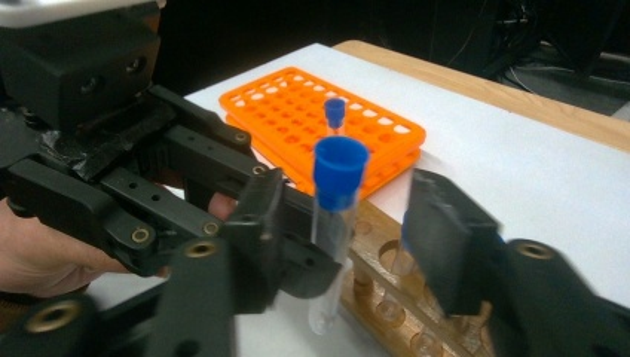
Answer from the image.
point (207, 256) camera distance: 6.6 centimetres
estimated 3D distance, point (390, 213) to point (100, 48): 25.7 centimetres
nearer of point (91, 310) and point (137, 197): Point (91, 310)
nearest to cam (point (100, 48)|point (390, 213)): Point (100, 48)
